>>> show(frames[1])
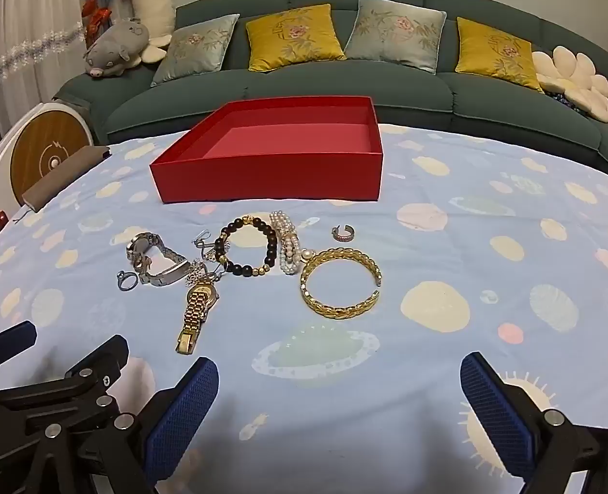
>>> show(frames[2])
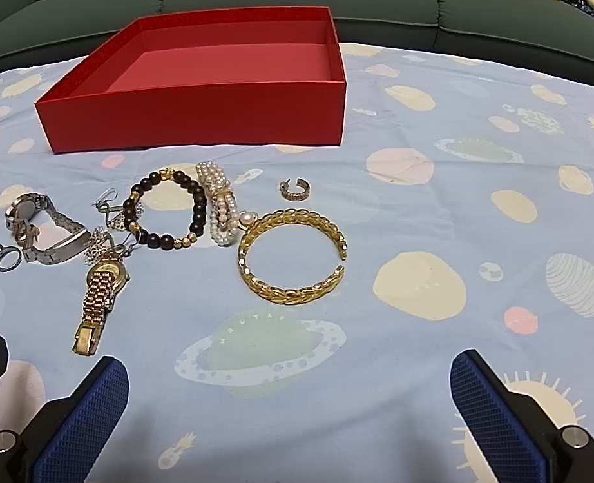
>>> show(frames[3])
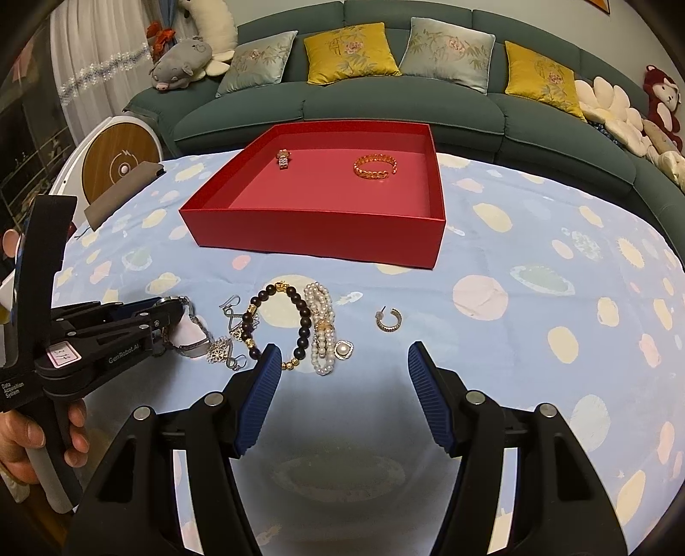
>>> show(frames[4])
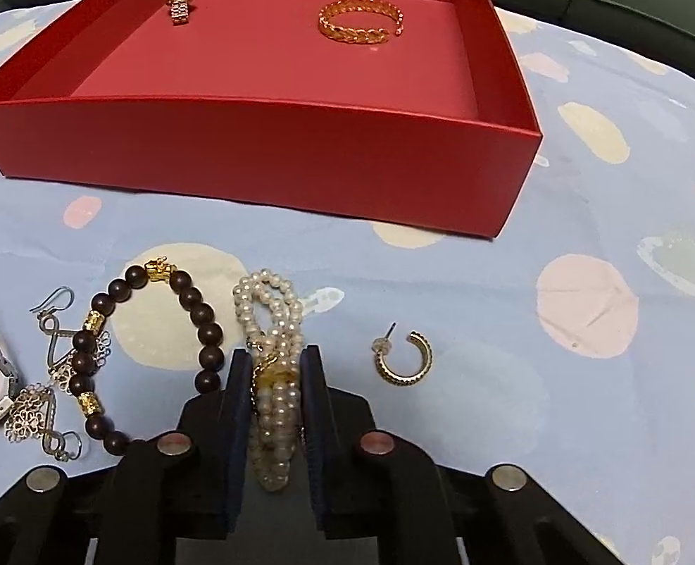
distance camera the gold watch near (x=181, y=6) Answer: 24.9 cm
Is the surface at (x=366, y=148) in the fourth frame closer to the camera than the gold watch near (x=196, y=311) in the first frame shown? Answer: Yes
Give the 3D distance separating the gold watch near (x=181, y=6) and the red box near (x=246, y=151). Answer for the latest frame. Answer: 20.7 cm
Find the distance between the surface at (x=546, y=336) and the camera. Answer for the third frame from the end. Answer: 16.9 cm
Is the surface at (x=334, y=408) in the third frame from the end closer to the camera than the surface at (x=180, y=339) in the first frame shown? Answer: Yes
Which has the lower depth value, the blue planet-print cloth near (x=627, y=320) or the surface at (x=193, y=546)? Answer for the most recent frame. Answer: The surface at (x=193, y=546)
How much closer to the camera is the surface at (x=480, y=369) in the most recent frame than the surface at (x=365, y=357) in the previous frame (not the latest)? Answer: 3.3 cm
